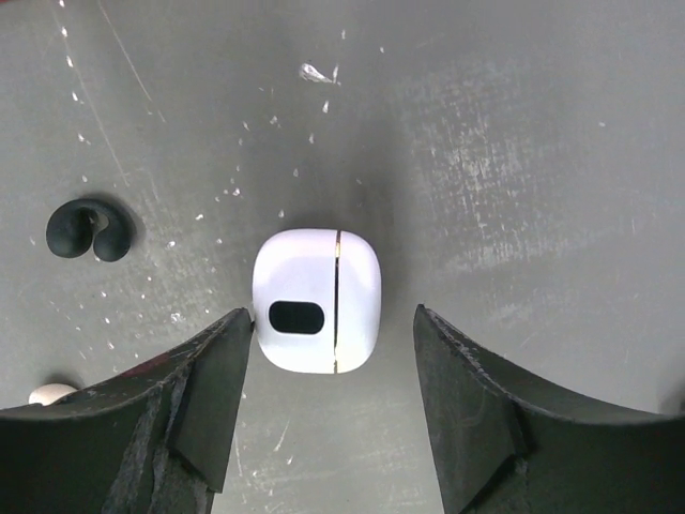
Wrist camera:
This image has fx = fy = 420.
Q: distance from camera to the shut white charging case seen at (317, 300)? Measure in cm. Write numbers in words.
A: fourteen centimetres
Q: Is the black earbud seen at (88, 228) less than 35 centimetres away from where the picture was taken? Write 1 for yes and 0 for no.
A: 1
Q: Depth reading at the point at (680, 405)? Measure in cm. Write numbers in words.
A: eighteen centimetres
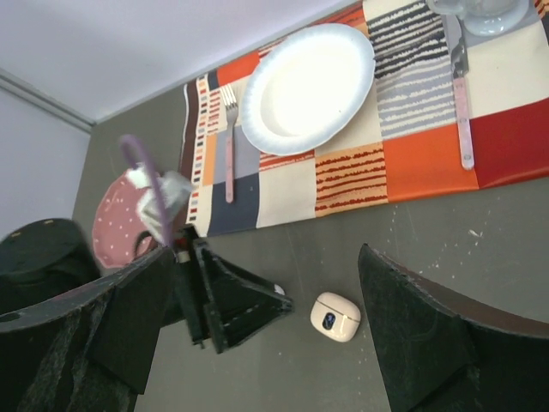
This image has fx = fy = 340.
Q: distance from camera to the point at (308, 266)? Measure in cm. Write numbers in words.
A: forty-two centimetres
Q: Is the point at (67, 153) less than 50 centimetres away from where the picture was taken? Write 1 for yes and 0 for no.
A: 0
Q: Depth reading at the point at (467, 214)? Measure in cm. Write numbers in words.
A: thirty-five centimetres
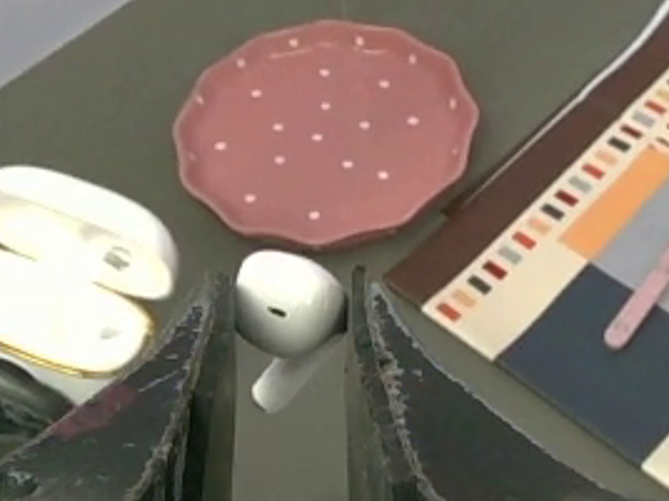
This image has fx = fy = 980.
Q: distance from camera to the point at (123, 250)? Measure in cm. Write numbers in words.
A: twenty-two centimetres
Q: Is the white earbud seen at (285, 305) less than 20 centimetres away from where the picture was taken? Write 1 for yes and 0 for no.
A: 1
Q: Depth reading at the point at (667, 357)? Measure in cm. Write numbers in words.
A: fifty-three centimetres
